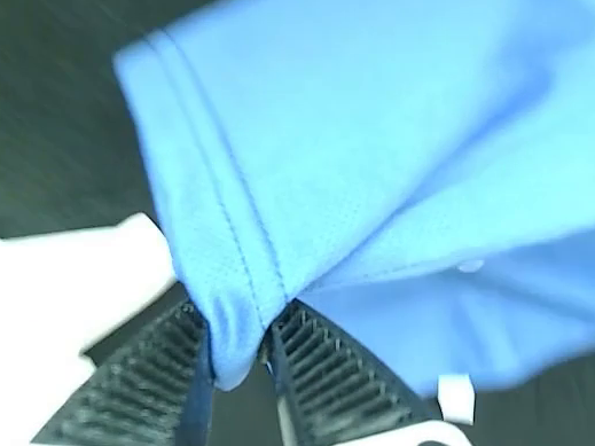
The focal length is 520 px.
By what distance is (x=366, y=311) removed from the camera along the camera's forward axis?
0.646ft

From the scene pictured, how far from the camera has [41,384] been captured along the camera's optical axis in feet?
0.75

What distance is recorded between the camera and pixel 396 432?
82 mm

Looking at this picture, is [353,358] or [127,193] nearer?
[353,358]

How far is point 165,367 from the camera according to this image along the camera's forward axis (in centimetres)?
10.0

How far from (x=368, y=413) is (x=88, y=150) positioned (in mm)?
158

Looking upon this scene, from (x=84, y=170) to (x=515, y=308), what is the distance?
17.6cm

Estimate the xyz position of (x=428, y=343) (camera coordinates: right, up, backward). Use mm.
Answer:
(51, -47, -204)

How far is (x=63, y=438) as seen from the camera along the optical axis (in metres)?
0.08

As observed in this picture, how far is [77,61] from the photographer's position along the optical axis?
190 millimetres

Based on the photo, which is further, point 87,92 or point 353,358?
point 87,92

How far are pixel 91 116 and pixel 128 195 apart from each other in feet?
0.11

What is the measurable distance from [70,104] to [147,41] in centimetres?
3.9

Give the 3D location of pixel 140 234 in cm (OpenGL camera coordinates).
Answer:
(-6.3, -0.5, -20.9)

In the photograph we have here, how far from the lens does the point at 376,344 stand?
20.1cm

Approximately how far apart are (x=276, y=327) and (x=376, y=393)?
1.26 inches

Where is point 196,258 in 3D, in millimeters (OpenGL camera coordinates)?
(-24, -8, -123)

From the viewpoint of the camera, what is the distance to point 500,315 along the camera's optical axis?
0.671 ft

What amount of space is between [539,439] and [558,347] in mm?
55

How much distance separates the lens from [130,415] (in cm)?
8.7

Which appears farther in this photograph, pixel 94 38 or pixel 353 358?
pixel 94 38
